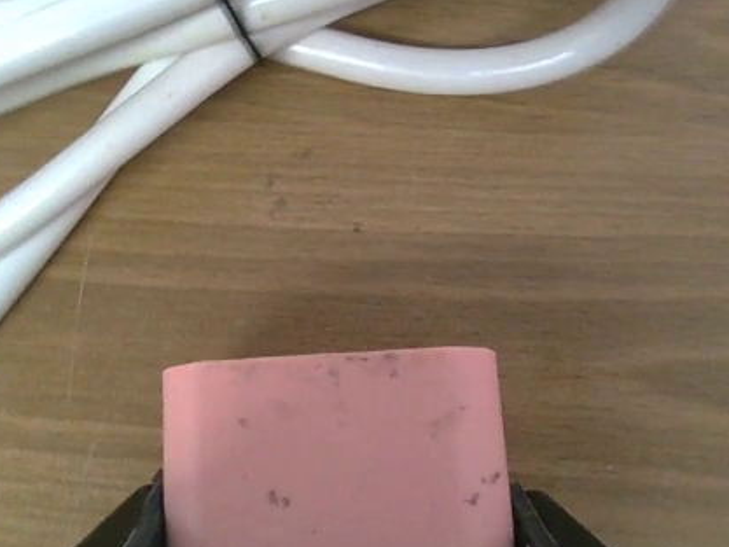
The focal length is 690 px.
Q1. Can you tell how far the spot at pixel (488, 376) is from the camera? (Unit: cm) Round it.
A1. 8 centimeters.

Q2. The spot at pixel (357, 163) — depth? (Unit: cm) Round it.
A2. 12 centimeters.

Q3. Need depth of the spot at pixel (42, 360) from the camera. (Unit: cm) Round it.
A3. 11 centimeters.

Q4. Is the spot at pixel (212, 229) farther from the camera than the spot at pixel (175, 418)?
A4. Yes.

